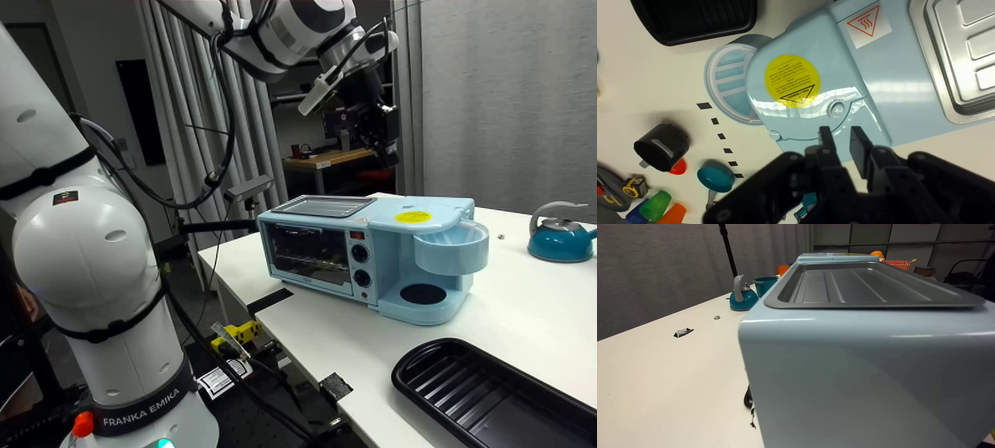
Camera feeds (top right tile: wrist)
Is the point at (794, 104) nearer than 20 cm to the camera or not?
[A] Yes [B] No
[B]
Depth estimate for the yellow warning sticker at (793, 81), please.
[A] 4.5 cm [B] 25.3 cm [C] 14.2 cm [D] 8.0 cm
[B]
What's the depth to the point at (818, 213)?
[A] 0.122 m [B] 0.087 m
[B]
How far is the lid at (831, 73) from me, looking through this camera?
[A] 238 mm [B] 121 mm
[A]
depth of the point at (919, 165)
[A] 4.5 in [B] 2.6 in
[A]
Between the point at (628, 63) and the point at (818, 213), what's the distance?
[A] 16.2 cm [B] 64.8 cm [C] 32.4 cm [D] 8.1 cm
[B]
